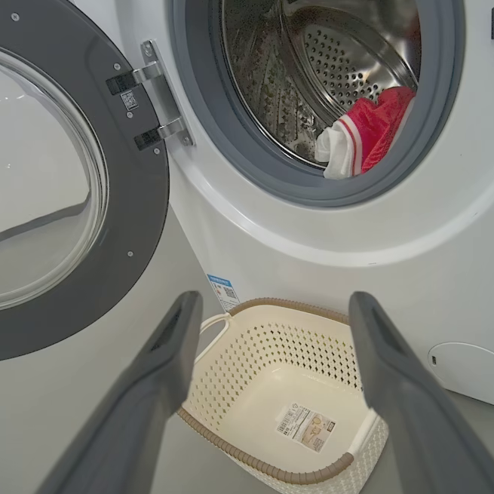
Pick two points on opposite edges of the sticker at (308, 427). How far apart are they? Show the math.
True size ≈ 7.0 cm
Endpoints: (283, 415), (327, 437)
Size in pixels = √((327 − 283)² + (437 − 415)²) = 49 px
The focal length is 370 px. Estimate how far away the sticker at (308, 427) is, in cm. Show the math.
Distance = focal length × true size / size in pixels = 370 × 7.0 / 49 = 52.9 cm
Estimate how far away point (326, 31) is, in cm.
56.4
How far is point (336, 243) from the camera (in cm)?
46.6
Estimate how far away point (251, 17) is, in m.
0.523
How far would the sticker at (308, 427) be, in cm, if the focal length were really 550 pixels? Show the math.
Distance = focal length × true size / size in pixels = 550 × 7.0 / 49 = 78.6 cm
